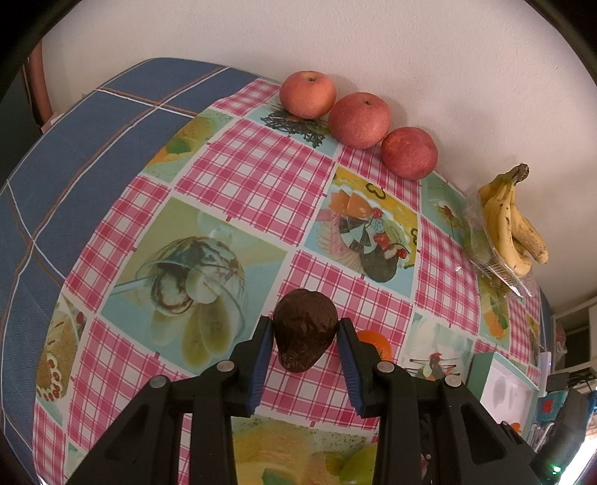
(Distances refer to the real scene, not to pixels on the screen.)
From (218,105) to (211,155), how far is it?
9.5cm

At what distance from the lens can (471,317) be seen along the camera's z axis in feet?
0.720

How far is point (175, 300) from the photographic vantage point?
14.4cm

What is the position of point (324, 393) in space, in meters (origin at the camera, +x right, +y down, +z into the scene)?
(0.016, 0.099, 0.152)

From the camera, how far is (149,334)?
129 mm

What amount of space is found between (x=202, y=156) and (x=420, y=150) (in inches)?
9.56

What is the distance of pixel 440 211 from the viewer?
27.8 cm

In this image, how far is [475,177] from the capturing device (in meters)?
0.294

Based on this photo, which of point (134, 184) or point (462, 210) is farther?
point (462, 210)

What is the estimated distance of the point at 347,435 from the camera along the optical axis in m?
0.143

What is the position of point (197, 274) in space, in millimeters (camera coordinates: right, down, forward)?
(-76, 9, 155)

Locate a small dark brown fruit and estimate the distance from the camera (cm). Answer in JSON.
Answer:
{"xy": [305, 329], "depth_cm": 10.8}

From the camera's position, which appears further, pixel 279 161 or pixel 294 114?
pixel 294 114

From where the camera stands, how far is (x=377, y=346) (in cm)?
14.5

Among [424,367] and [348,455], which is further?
[424,367]

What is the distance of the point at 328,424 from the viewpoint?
0.470 feet

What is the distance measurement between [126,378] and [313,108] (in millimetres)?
325

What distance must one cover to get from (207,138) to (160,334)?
0.188m
